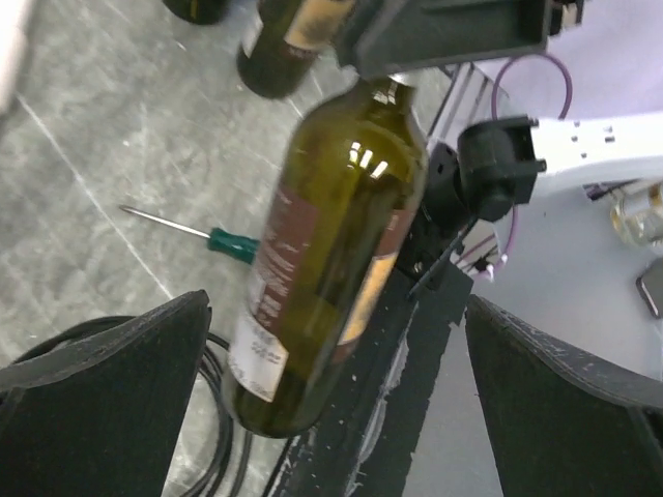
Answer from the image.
How far should the jaws open to grab the bottle located at (350, 186)? Give it in cm. Roughly is fine. 7 cm
Quick check: how far is the screwdriver located at (228, 243) from the bottle located at (350, 186)? Give it in cm. Roughly is fine. 21 cm
closer one? the bottle located at (350, 186) / the screwdriver the bottle
